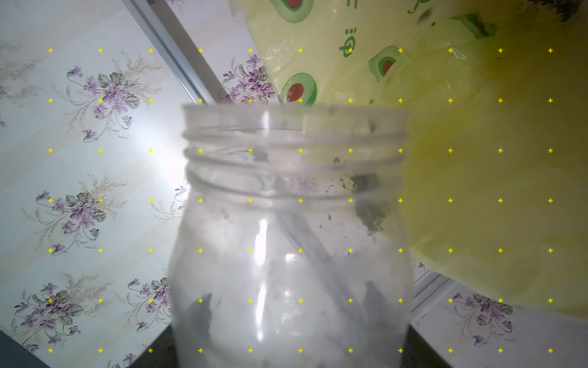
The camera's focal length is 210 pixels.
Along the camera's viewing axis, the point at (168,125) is 39.6 cm out.
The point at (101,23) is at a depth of 34.5 cm.
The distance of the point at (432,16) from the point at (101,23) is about 48.8 cm.
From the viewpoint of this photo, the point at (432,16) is 21.2 cm away.
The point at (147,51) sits 36.6 cm from the camera.
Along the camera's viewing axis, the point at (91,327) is 42.8 cm out.
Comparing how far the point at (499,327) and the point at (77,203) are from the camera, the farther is the point at (499,327).
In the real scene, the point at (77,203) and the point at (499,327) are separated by 89.9 cm, point to point.
